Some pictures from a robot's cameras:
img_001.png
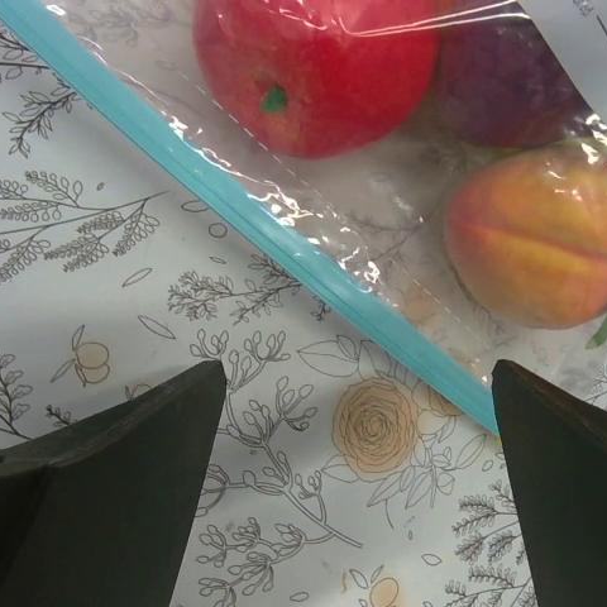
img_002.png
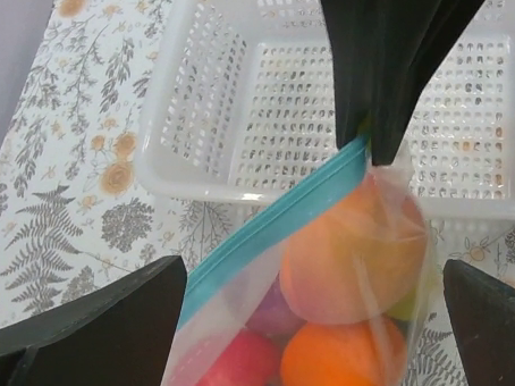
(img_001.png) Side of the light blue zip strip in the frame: left.
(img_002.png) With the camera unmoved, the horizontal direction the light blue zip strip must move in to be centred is left.
